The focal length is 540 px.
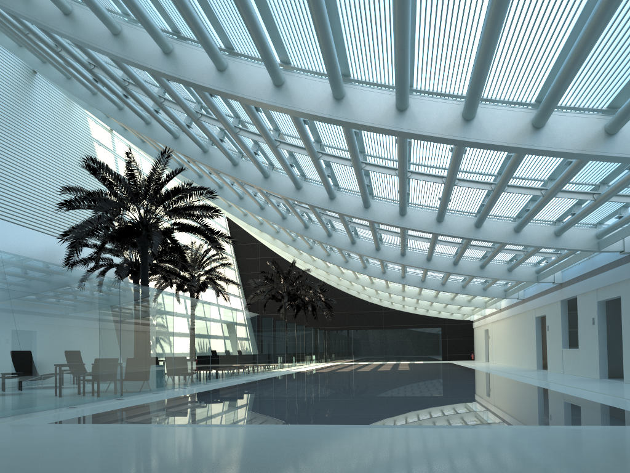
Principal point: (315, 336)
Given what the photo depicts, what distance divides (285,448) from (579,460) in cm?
264

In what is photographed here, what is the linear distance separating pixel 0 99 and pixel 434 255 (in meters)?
17.1

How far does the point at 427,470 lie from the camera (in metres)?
4.23

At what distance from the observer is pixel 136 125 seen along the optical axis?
15171 mm

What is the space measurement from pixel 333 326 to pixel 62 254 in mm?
26697

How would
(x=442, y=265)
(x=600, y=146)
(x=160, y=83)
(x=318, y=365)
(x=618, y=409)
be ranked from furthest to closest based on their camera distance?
(x=318, y=365) > (x=442, y=265) > (x=160, y=83) > (x=618, y=409) > (x=600, y=146)

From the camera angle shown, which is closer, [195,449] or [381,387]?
[195,449]

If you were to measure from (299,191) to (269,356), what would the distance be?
12.2 m

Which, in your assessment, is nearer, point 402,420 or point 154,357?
point 402,420

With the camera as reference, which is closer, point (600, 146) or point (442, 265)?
point (600, 146)

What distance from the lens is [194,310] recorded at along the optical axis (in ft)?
53.7

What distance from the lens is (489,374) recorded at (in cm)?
2083

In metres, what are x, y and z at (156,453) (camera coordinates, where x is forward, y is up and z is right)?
(5.16, -1.13, -1.52)

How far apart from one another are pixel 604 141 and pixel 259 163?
27.4 feet

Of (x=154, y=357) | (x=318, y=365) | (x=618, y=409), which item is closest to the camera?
(x=618, y=409)

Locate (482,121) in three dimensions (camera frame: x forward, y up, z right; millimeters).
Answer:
(7621, 3057, 2373)

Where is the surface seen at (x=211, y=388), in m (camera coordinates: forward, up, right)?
(15.09, -1.48, -2.90)

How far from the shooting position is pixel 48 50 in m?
13.3

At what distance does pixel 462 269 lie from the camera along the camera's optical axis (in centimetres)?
1952

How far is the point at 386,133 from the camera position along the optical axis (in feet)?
26.3

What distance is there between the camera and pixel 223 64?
815 centimetres

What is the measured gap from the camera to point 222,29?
7.81 meters

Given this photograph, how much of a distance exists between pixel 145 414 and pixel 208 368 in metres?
8.40
